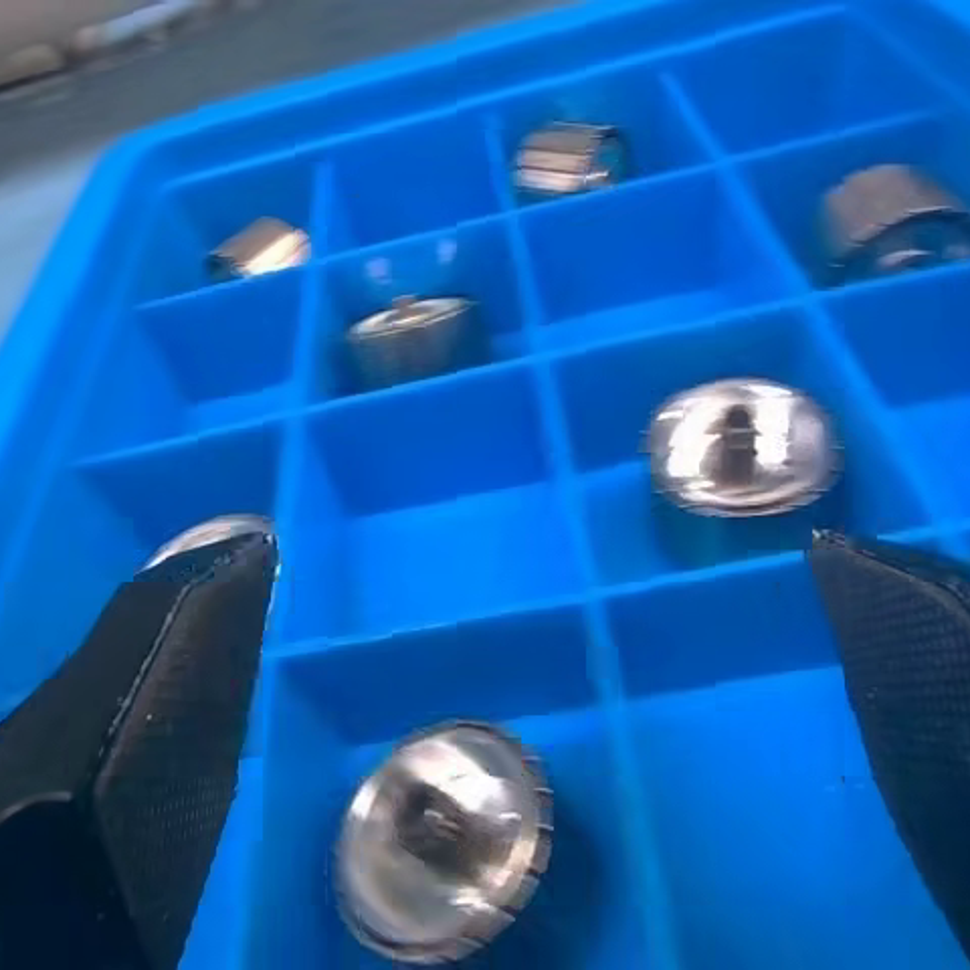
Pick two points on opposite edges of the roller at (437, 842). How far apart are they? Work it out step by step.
Real span ≈ 3.1 cm
Edges: (336, 842), (550, 842)
Span in pixels = 550 − 336 = 214 px
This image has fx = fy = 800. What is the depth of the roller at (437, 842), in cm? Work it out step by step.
Distance from the camera = focal length × real span / span in pixels = 800 × 3.1 / 214 = 11.6 cm
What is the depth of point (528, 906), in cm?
12.1
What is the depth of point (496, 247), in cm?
19.4
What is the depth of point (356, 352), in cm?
18.5
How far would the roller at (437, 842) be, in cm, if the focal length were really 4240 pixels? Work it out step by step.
Distance from the camera = focal length × real span / span in pixels = 4240 × 3.1 / 214 = 61.4 cm
